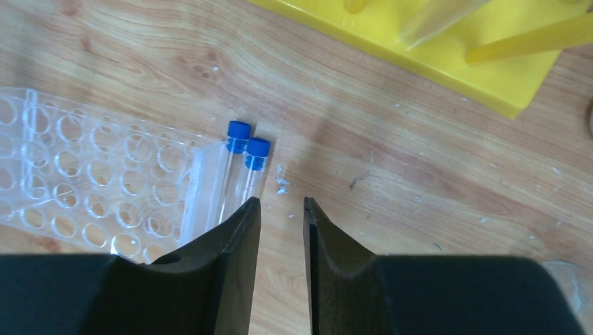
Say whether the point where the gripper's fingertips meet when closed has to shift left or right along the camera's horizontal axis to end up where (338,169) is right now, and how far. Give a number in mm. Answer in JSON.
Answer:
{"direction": "right", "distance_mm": 32}

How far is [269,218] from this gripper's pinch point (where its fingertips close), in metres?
0.043

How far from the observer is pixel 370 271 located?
0.036 m

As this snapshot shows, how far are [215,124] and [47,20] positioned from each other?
0.386 feet

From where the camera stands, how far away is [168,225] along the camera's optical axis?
0.197m

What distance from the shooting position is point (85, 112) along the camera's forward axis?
0.186 meters

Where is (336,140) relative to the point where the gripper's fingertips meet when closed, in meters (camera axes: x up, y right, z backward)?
(0.034, 0.031, -0.025)

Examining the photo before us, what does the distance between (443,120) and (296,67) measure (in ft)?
0.283

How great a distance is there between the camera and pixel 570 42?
0.287ft

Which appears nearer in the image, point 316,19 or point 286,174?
point 316,19

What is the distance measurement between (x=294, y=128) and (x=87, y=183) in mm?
142

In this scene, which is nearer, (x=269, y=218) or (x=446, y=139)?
(x=446, y=139)

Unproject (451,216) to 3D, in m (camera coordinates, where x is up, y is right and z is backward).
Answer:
(-0.030, 0.093, -0.176)

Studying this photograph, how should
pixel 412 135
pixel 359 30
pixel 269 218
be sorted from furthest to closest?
pixel 269 218 > pixel 412 135 > pixel 359 30

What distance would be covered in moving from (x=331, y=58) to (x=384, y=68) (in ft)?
0.097

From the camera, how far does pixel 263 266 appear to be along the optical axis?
196 mm

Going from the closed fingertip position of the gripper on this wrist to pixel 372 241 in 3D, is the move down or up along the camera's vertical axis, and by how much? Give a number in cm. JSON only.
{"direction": "down", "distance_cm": 2.7}

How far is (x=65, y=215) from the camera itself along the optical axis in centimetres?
20.4

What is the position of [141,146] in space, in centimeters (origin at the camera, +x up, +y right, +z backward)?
(1.2, -9.5, -18.7)

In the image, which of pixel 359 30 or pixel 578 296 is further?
pixel 578 296

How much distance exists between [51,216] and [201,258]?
0.640 ft

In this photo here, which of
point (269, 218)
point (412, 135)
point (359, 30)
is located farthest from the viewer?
point (269, 218)

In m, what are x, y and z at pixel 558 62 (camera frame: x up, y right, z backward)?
(0.053, 0.136, -0.153)

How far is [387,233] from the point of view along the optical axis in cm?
18.2

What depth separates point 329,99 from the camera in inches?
6.68

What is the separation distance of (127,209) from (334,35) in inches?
6.62

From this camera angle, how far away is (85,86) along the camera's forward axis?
7.22 inches
